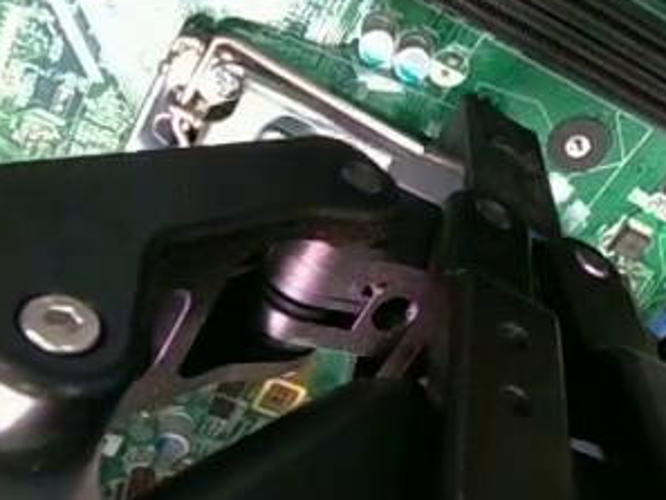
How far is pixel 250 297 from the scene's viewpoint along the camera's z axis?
11.6 cm

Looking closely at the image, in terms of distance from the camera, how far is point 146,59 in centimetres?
16.2

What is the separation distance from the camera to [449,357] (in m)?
0.088

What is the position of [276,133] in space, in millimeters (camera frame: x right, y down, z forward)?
(-10, -21, 164)

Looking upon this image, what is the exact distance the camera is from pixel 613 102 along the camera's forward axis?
0.158 metres

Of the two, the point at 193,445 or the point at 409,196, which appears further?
the point at 193,445

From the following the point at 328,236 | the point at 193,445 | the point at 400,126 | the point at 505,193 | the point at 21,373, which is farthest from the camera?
the point at 193,445

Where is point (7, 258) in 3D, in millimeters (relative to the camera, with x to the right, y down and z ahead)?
(-27, 1, 78)

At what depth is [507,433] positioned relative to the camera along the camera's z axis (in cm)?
7.9

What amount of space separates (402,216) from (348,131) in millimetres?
45

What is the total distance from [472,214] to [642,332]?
2.7 centimetres

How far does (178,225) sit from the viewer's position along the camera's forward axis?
0.092m

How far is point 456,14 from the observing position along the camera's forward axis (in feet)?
0.494

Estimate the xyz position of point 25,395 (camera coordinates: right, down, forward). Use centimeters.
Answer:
(-2.3, 1.1, 6.9)

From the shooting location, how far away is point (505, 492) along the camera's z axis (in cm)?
7.3

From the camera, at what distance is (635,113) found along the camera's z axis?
0.520 ft

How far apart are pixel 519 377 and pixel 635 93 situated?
87mm

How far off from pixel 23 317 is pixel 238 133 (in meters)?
0.096

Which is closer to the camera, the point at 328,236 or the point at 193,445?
the point at 328,236

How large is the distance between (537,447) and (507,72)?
0.095m

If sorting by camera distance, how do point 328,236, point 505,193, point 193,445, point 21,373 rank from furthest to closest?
1. point 193,445
2. point 505,193
3. point 328,236
4. point 21,373

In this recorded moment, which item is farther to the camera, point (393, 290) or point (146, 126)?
point (146, 126)

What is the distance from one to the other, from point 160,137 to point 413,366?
8.9 cm
